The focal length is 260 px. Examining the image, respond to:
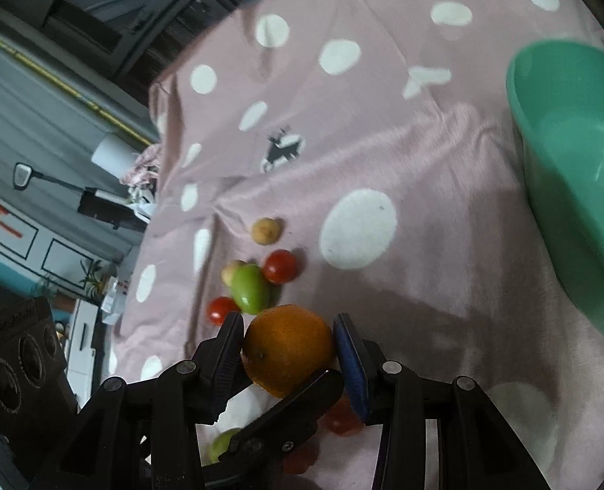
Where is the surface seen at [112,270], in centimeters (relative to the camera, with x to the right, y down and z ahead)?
(-168.0, 21.1, 183.8)

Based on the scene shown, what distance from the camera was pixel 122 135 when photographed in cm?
90.3

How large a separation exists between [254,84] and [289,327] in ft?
1.606

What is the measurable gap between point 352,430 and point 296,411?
57 mm

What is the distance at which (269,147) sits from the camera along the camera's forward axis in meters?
0.338

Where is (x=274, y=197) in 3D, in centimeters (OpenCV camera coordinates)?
(-2.7, -4.7, 24.8)

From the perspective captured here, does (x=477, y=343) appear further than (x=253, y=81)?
No

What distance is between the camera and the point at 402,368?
0.248ft

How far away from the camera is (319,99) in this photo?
1.045 feet

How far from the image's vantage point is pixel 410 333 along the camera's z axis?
138 mm

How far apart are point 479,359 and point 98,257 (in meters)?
2.559

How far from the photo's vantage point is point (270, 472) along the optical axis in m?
0.058

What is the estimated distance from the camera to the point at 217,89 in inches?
17.90

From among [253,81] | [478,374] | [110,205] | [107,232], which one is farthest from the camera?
[107,232]

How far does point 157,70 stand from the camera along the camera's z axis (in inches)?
36.39

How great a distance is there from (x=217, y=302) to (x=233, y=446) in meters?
0.170

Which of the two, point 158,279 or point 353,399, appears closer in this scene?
point 353,399

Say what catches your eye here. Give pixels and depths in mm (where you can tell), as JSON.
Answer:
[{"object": "pink spotted cloth", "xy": [415, 155], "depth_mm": 179}, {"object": "green bowl", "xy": [574, 167]}, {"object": "orange", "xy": [288, 349], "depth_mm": 98}]
